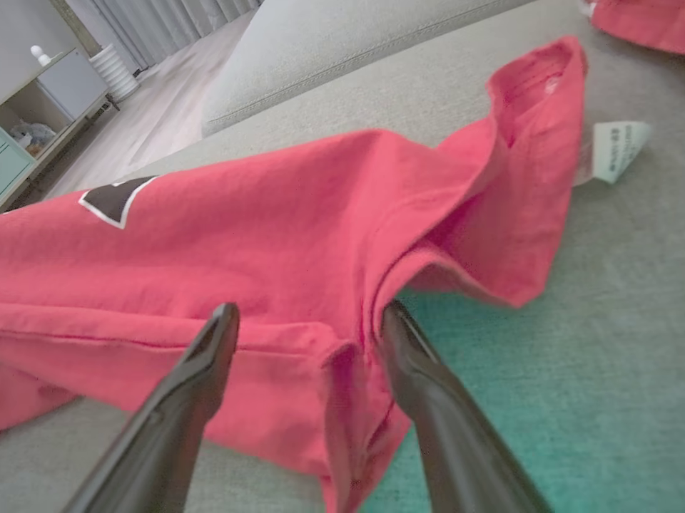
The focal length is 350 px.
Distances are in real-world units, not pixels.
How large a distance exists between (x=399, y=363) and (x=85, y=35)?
3.621 m

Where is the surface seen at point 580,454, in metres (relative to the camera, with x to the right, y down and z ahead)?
(0.068, 0.057, 0.101)

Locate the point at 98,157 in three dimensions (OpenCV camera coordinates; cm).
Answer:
(-145.8, -59.7, 199.3)

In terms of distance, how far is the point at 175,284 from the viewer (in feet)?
0.501

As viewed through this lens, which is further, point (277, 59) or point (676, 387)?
point (277, 59)

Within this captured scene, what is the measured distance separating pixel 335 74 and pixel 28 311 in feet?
1.517

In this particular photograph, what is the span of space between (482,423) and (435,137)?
0.566 ft

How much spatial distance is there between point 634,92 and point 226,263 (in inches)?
8.19

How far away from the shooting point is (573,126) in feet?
0.471

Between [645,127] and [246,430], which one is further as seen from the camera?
[645,127]

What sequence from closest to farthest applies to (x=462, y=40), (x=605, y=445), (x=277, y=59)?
(x=605, y=445) < (x=462, y=40) < (x=277, y=59)

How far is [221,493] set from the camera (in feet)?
0.407

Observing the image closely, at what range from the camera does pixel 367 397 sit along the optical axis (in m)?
0.117

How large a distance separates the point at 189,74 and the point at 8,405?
2718mm

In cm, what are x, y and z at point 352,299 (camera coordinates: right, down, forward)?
(0.4, 1.6, 12.9)

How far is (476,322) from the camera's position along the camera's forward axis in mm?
133

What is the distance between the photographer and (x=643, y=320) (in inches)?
4.60

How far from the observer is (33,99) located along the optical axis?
80.92 inches

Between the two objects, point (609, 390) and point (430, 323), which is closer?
point (609, 390)

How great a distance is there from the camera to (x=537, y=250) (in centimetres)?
13.4

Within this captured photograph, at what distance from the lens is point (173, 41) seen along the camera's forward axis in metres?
3.212

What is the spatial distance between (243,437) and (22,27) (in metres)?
3.532

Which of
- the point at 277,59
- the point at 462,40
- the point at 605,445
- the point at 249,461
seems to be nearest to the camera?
the point at 605,445
